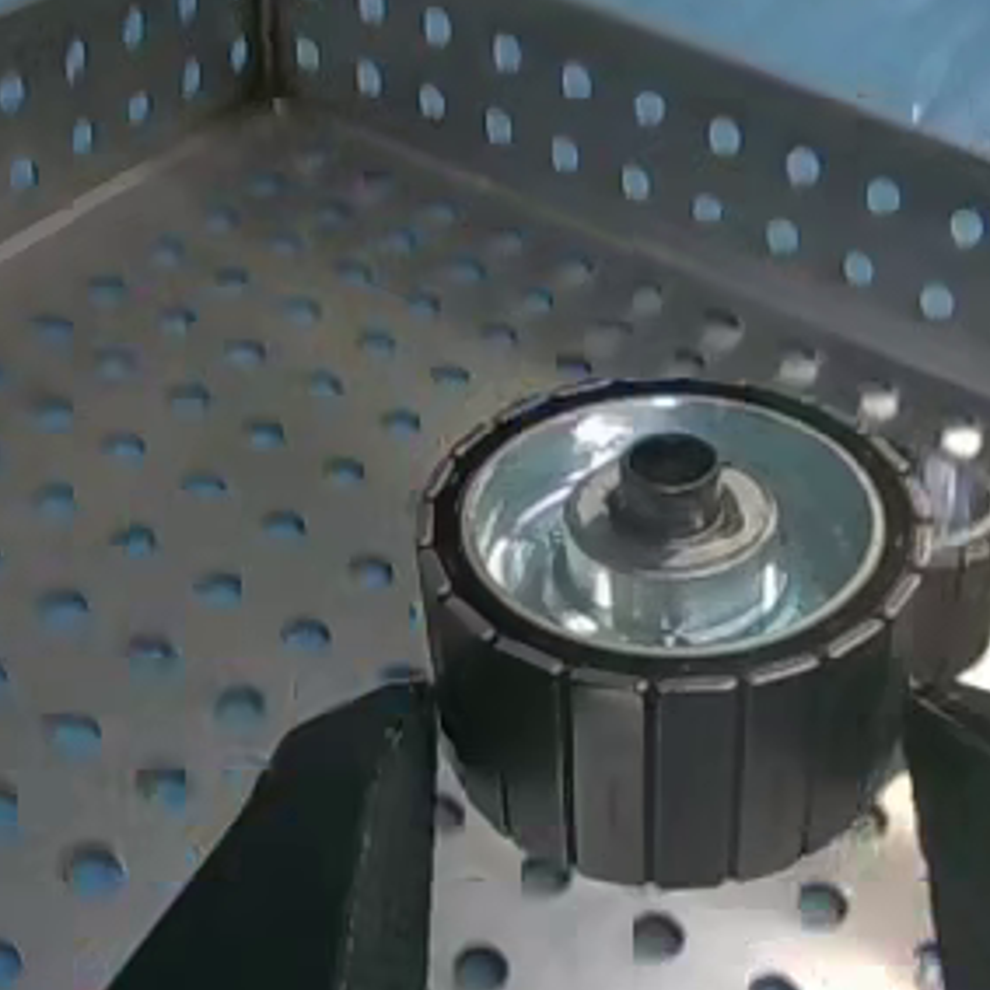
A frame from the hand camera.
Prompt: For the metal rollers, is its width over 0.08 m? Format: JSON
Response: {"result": false}

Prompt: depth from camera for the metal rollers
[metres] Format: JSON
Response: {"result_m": 0.098}

